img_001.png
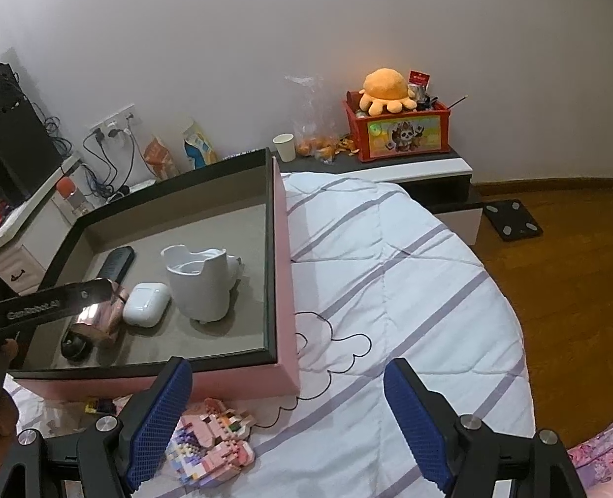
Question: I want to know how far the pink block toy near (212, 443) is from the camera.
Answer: 14.1 cm

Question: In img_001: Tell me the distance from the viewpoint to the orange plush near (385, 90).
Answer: 84.6 cm

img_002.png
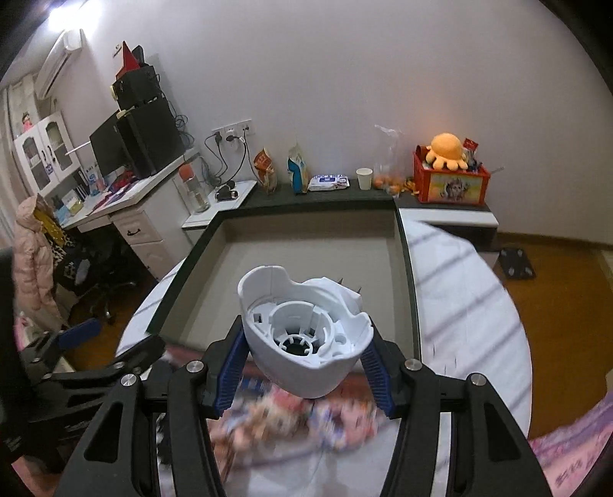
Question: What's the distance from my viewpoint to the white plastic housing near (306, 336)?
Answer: 9.9 cm

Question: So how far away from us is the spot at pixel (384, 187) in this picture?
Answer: 100.3 cm

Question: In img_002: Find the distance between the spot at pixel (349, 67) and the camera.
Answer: 73.7 cm

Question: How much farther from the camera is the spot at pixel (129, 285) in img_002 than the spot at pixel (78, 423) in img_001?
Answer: 131.2 cm

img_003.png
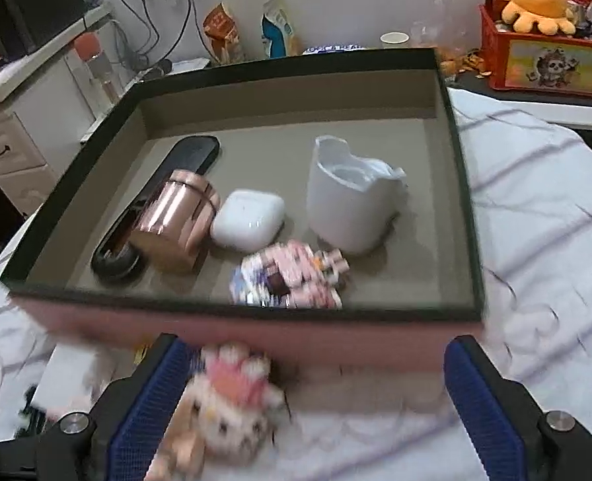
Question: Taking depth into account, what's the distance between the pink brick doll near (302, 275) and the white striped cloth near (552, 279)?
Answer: 14.4 cm

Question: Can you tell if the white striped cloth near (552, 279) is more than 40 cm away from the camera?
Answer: no

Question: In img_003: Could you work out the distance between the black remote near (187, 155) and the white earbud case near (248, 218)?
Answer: 11.3 cm

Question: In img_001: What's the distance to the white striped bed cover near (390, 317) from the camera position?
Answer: 20.4 cm

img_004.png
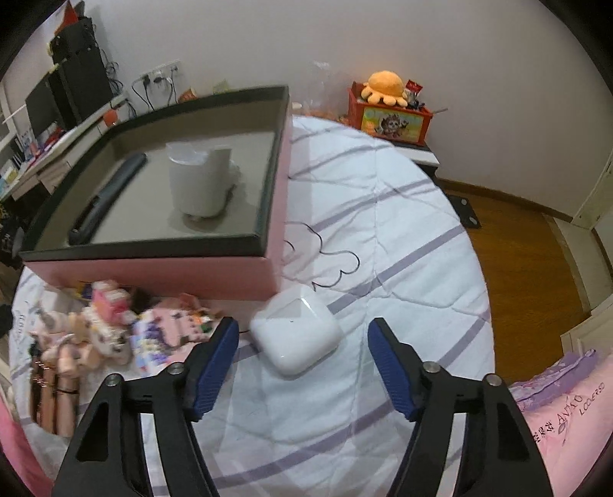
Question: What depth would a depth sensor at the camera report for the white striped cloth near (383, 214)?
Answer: 17.7 cm

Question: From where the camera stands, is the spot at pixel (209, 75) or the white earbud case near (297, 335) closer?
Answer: the white earbud case near (297, 335)

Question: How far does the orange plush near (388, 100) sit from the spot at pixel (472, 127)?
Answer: 64.7 cm

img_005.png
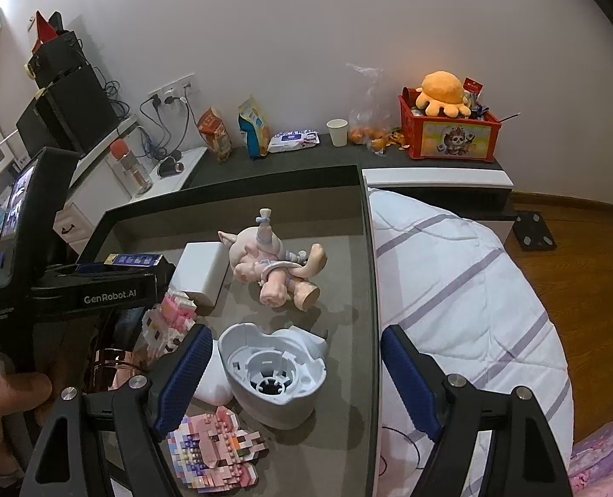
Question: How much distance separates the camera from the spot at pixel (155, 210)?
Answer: 23.6 cm

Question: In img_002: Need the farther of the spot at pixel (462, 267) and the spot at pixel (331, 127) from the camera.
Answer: the spot at pixel (331, 127)

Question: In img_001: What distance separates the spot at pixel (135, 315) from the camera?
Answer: 22.8 cm

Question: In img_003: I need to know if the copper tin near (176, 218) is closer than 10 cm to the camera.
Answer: no

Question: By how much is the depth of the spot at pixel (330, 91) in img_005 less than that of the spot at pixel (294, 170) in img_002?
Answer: 16.2 cm

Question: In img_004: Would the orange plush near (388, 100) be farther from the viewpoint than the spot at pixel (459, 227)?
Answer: yes

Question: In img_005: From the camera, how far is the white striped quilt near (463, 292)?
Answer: 16.6 cm

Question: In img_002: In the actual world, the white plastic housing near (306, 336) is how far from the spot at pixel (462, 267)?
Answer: 26.7 cm

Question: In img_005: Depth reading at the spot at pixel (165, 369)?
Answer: 7.5 cm

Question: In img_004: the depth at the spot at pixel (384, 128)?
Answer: 79.2 cm

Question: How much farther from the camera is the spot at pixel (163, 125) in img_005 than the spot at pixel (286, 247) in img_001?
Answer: 72.3 cm

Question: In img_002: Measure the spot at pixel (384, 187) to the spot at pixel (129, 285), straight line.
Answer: 186.5 cm

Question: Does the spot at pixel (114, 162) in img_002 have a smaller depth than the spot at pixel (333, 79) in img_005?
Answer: no

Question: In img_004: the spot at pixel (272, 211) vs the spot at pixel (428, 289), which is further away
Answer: the spot at pixel (428, 289)

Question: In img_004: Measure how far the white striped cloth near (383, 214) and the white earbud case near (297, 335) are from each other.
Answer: 11.8 cm

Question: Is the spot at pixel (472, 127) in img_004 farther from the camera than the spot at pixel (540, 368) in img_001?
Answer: yes

